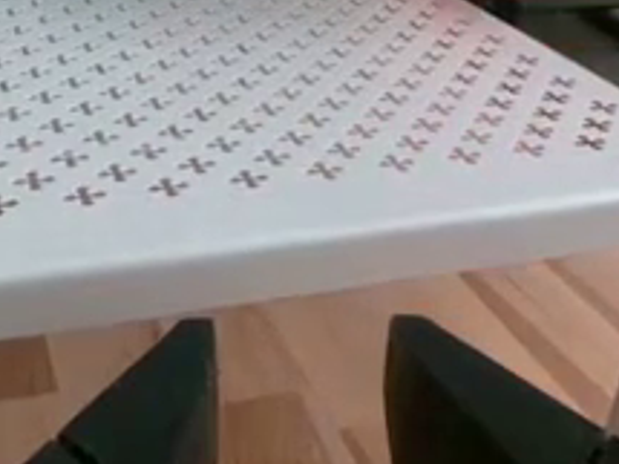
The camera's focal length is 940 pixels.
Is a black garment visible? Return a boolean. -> false
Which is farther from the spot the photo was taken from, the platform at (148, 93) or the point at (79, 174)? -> the platform at (148, 93)
